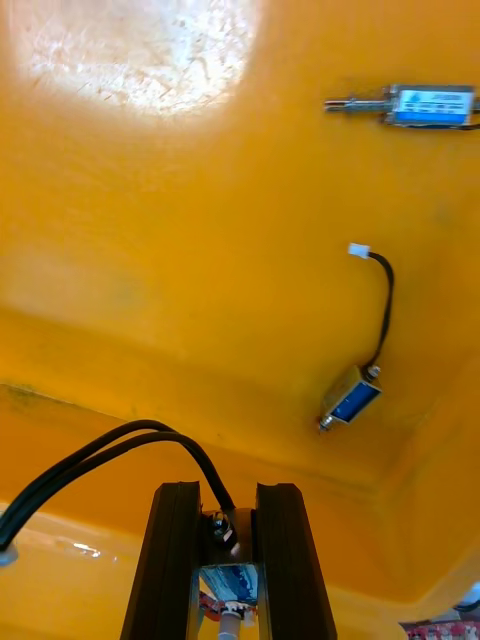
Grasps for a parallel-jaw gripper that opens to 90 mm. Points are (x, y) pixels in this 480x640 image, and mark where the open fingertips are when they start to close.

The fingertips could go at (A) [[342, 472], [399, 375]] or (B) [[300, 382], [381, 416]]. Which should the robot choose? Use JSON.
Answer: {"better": "B", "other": "misses"}

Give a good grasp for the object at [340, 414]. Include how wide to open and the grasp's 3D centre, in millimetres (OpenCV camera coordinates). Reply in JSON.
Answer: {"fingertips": [[316, 380], [373, 409]], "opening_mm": 38, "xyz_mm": [63, 47, 216]}

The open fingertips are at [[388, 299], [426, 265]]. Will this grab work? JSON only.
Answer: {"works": false, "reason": "misses"}

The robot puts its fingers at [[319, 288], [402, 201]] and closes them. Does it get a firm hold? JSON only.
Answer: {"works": true}

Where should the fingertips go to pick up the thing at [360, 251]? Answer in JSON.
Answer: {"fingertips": [[329, 295], [405, 205]]}

